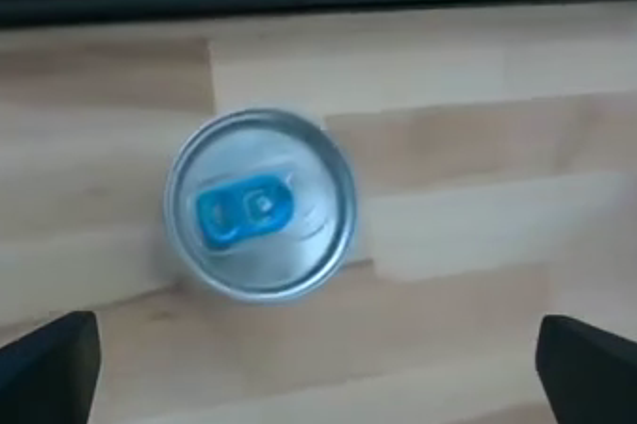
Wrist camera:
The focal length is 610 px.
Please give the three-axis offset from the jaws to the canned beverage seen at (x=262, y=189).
1.1 cm to the left, 1.1 cm up and 6.0 cm forward in the hand's frame.

